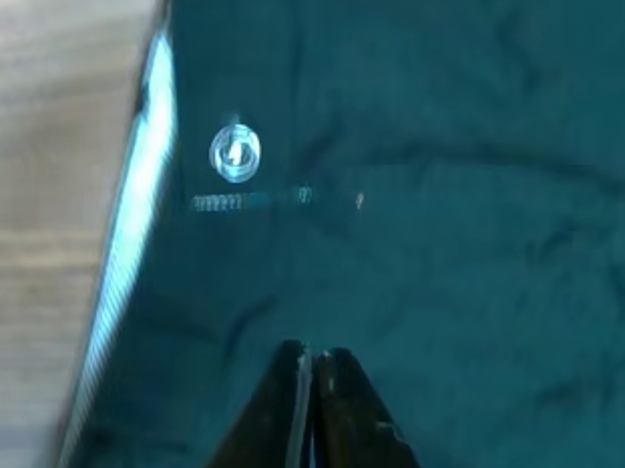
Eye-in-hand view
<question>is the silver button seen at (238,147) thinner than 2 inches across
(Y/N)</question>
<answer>Y</answer>
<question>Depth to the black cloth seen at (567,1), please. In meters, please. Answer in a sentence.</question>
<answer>The black cloth seen at (567,1) sits 0.262 meters from the camera.</answer>
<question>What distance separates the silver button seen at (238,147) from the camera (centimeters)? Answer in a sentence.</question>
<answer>Measured from the camera, the silver button seen at (238,147) is 24.1 centimeters away.</answer>
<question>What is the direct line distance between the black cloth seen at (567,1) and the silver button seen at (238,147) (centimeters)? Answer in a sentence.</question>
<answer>In the real scene, the black cloth seen at (567,1) and the silver button seen at (238,147) are separated by 14.4 centimeters, point to point.</answer>
